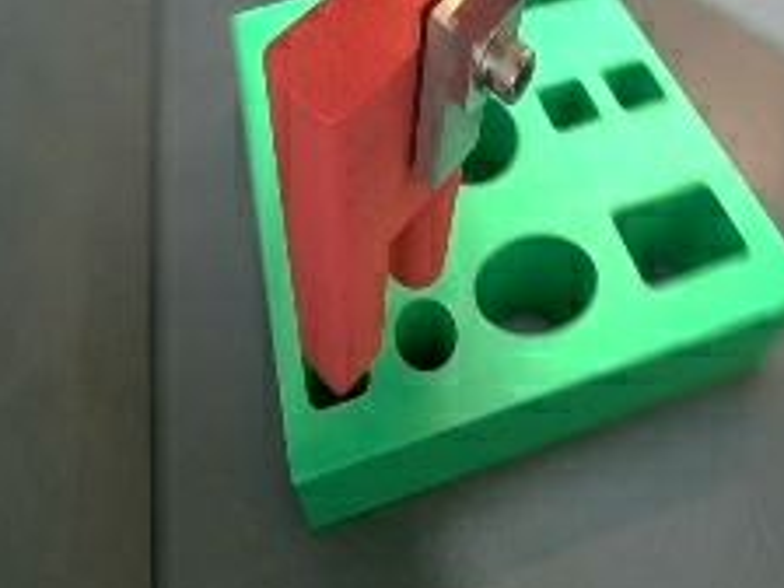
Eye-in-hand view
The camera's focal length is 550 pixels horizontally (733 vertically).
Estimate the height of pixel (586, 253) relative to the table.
4.8 centimeters.
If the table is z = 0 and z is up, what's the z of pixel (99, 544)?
2.5 centimeters.
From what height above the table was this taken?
25.7 centimeters.
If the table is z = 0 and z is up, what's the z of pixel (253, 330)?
0.0 centimeters.
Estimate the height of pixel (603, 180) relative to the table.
4.9 centimeters.
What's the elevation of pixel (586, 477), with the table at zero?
0.0 centimeters.
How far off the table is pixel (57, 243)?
4.8 centimeters.
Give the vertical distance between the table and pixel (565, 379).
4.9 centimeters.
